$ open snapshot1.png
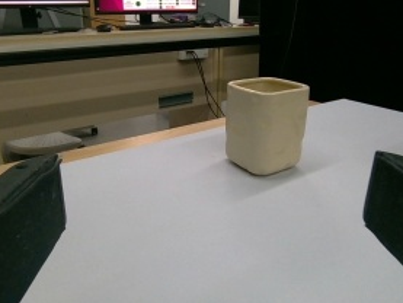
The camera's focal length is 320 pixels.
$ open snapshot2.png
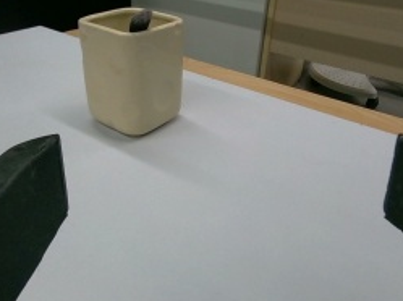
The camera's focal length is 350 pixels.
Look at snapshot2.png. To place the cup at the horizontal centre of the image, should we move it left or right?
right
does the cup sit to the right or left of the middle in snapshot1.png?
right
